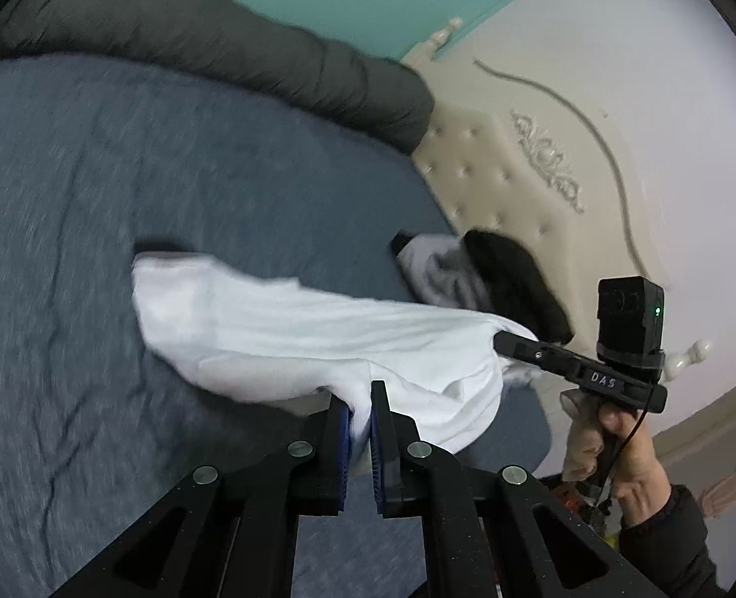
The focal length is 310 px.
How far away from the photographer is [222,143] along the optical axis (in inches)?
19.92

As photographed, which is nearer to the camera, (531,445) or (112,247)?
(112,247)

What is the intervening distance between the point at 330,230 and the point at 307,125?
1.243 ft

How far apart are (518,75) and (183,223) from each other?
3.361 feet

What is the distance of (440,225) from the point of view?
90.5 centimetres

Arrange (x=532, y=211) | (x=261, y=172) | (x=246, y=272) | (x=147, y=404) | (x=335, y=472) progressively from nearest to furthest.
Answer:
1. (x=335, y=472)
2. (x=147, y=404)
3. (x=246, y=272)
4. (x=261, y=172)
5. (x=532, y=211)

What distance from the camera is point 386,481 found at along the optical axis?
0.07m

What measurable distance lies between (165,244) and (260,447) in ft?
0.94

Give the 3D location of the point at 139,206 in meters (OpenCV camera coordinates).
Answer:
(-0.318, -0.133, 0.335)

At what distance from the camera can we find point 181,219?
37.9 centimetres

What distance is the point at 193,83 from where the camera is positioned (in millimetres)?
519

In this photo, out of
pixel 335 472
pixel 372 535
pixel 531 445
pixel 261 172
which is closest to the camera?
pixel 335 472

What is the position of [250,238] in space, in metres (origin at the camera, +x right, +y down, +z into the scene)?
(-0.182, -0.094, 0.451)

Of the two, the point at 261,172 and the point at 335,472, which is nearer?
the point at 335,472

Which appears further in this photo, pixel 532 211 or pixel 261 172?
pixel 532 211

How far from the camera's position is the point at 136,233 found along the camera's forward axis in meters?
0.32

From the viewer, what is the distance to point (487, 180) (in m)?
0.85

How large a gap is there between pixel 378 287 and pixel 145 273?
41.5 centimetres

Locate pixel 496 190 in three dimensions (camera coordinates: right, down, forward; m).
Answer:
(0.385, -0.322, 0.831)

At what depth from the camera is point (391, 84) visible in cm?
78.7

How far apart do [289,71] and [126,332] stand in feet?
2.42

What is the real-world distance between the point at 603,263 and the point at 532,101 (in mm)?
522

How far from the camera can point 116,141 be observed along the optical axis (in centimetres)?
33.7
